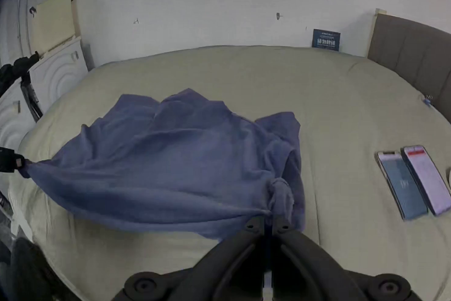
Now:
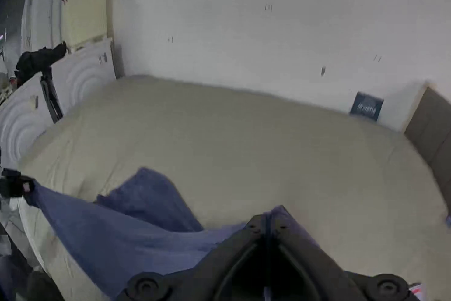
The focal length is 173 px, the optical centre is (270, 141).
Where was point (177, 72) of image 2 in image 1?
[145, 50]
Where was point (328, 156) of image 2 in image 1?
[293, 71]
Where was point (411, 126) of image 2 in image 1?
[371, 49]
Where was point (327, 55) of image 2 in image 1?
[278, 1]
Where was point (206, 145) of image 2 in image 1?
[179, 79]
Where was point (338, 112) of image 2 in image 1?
[301, 47]
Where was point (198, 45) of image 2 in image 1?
[162, 19]
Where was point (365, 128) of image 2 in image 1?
[328, 58]
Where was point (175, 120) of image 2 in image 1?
[149, 74]
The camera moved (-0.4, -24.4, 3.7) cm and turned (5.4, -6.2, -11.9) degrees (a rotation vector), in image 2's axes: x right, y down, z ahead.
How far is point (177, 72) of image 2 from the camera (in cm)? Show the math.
Match in image 1: (145, 50)
Lens distortion: too large to triangulate
Depth ≈ 100.1 cm
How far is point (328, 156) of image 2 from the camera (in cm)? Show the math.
Match in image 1: (293, 71)
Lens distortion: too large to triangulate
Depth ≈ 62.2 cm
